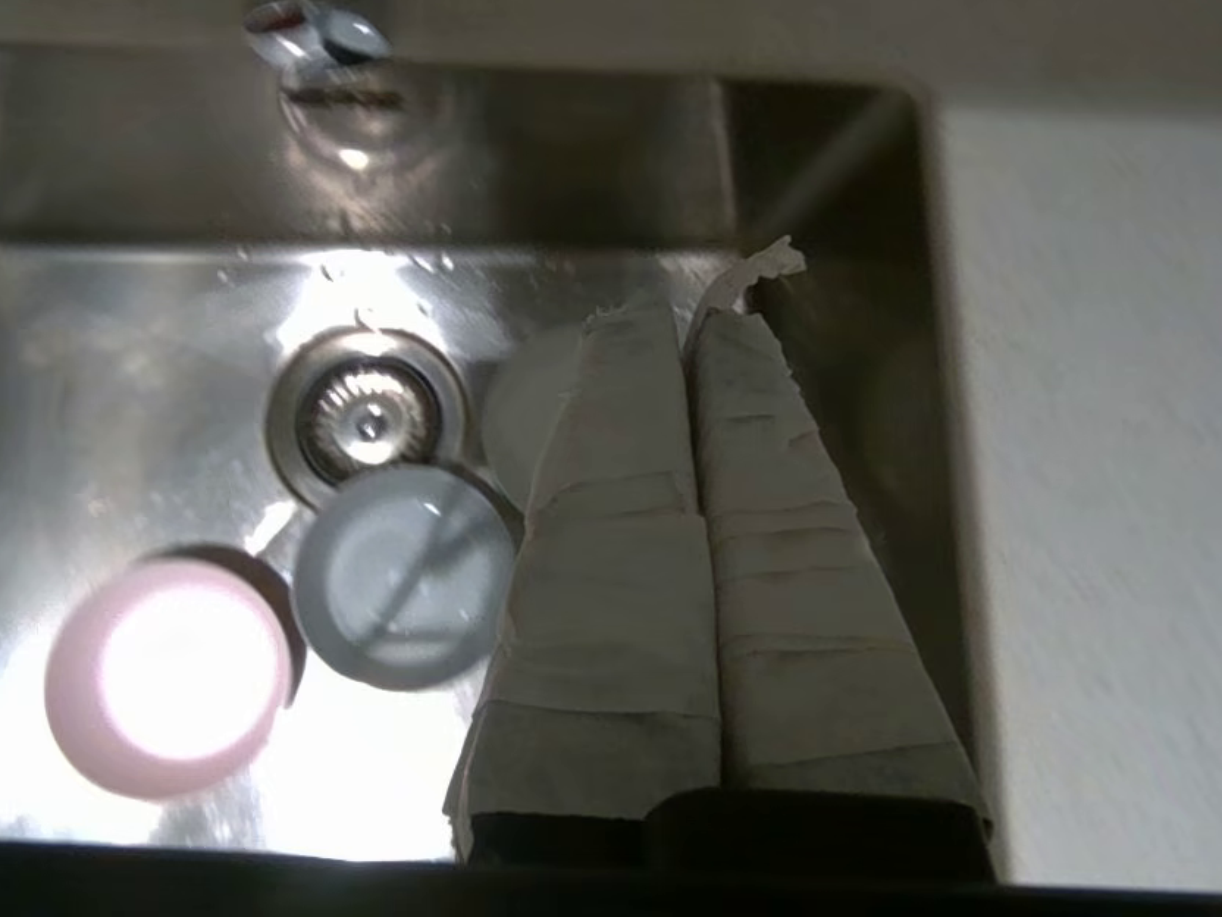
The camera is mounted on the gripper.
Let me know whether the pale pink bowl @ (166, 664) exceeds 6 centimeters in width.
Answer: Yes
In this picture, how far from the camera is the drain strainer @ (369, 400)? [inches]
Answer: Estimated at 22.3 inches.
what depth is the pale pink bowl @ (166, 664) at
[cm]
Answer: Maybe 51.6 centimeters.
